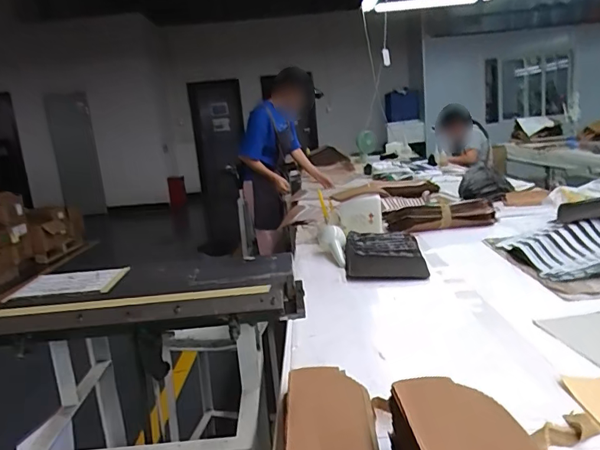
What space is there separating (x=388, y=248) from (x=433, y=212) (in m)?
0.337

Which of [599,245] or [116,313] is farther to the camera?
[599,245]

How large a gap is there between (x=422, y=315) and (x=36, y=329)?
770 millimetres

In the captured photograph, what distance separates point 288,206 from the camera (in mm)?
2992

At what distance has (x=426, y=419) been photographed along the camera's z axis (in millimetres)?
520

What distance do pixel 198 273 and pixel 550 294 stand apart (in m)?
0.827

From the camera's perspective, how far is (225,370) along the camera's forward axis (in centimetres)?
173.1

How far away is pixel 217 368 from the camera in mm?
1732

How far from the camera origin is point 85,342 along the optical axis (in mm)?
1085

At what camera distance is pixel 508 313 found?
3.281ft

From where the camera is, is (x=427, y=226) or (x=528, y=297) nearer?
(x=528, y=297)

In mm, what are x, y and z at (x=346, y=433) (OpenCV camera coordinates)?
(63, 279, 621)

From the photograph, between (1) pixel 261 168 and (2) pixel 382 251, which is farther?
(1) pixel 261 168

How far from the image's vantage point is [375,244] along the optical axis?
148.3cm

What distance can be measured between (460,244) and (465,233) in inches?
2.43

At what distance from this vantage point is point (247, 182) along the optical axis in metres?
2.674

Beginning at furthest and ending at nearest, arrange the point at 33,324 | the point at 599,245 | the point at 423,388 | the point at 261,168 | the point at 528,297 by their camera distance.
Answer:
the point at 261,168 → the point at 599,245 → the point at 528,297 → the point at 33,324 → the point at 423,388

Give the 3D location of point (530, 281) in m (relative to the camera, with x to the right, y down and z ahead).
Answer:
(0.585, 0.145, 1.181)

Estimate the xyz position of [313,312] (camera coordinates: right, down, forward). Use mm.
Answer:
(32, 204, 1081)

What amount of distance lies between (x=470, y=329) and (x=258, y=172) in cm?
164.6

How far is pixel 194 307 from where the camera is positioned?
86.9 centimetres

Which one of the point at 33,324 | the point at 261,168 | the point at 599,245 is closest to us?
the point at 33,324

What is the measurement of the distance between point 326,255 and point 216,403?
2.355 feet
